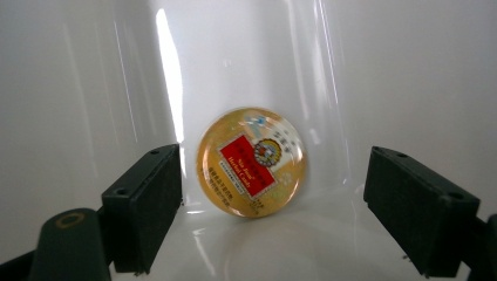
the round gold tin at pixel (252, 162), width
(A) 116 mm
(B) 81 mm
(B)
